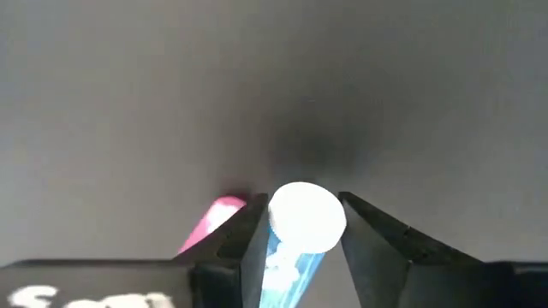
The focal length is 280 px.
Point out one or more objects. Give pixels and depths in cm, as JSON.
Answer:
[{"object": "teal bottle", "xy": [300, 224], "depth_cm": 8.9}, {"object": "pink bottle", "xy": [216, 216], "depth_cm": 11.9}]

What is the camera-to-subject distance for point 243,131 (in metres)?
0.12

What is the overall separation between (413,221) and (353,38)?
8.4 cm

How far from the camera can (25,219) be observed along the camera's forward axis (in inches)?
6.47

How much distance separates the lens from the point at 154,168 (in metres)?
0.13

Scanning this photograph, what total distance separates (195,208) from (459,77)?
0.12m

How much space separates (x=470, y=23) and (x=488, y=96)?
26 mm

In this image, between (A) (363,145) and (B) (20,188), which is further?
(B) (20,188)

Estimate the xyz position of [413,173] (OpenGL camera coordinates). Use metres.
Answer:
(0.057, -0.007, -0.113)

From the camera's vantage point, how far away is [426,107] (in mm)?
100

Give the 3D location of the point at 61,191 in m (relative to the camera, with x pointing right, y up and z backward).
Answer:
(-0.116, -0.019, -0.149)

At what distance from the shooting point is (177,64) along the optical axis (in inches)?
4.19

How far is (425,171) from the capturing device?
11.2 cm

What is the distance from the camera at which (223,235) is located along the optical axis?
0.225ft

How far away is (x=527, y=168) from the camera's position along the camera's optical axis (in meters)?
0.10

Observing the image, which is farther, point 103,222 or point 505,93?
point 103,222

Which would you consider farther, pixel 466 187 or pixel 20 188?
pixel 20 188
